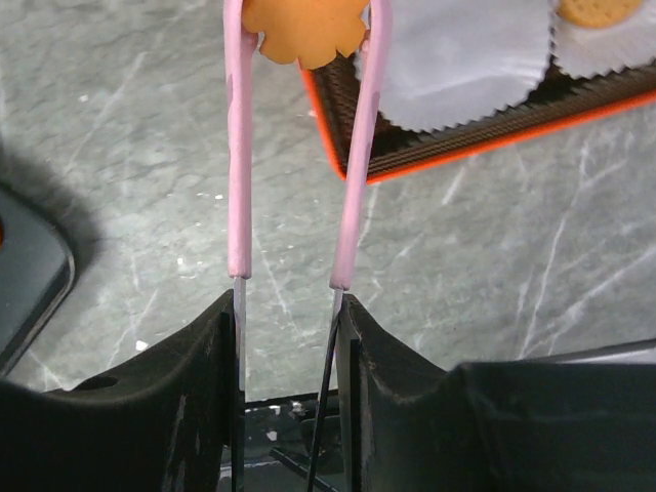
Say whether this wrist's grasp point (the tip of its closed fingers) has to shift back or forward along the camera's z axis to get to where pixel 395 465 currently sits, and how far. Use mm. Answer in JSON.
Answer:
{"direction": "back", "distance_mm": 90}

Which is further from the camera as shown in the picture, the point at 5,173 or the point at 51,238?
the point at 51,238

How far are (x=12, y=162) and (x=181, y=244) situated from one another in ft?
0.377

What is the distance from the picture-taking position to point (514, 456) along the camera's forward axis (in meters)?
0.031

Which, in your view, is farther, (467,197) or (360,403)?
(467,197)

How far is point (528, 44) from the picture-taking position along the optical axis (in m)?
0.224

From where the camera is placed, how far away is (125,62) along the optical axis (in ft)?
0.796

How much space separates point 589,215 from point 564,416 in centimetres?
29.7

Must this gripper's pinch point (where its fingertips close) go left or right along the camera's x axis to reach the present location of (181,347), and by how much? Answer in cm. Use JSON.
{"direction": "left", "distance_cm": 1.8}

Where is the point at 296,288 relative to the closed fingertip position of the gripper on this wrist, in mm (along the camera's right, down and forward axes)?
(-10, 12, 162)

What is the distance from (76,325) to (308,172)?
0.212 meters

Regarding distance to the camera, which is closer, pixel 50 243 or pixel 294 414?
pixel 50 243

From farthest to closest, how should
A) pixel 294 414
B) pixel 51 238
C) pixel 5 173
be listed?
pixel 294 414 → pixel 51 238 → pixel 5 173

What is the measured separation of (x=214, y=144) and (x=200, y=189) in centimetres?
3.1

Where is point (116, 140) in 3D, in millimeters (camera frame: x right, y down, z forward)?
(-128, -64, 263)

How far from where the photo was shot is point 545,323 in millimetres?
326

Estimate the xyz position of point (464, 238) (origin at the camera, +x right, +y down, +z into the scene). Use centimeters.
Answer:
(8.9, -0.5, 29.4)

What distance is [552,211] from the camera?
0.286m

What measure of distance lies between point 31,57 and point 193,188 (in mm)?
113

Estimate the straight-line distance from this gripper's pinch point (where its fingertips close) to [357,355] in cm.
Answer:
5.9

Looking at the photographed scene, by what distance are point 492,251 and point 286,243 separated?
0.447 feet

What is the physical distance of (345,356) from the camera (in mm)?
112

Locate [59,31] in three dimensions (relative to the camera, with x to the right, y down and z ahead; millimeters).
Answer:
(-147, -118, 235)

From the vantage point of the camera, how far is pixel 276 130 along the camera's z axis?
10.28 inches

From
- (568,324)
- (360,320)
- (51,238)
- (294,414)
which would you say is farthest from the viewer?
(294,414)

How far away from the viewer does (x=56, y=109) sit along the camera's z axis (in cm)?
25.3

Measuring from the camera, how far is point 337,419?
0.360 meters
